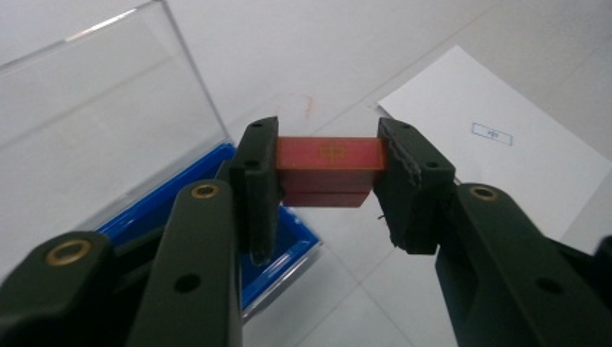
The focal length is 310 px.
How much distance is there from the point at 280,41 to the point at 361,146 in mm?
185

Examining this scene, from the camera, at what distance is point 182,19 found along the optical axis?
25.7 cm

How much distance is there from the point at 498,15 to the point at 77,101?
362mm

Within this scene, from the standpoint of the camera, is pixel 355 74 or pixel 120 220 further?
pixel 355 74

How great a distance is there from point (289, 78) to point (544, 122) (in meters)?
0.202

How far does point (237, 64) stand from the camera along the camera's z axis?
24.2cm

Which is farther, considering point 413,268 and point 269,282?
point 413,268

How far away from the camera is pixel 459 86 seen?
0.250 m

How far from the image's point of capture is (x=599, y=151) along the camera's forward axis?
235mm

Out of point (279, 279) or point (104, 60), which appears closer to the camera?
point (279, 279)

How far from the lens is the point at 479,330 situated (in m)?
0.062

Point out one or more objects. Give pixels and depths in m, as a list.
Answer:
- blue tray (289,239): 0.172 m

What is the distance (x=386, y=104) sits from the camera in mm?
235

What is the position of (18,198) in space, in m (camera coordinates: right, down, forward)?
(-0.170, 0.015, 0.184)

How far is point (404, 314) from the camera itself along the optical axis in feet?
0.572

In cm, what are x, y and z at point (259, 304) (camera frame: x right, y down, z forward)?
(-2.6, 7.1, 17.1)

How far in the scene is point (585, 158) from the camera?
231mm

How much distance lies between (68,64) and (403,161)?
256mm
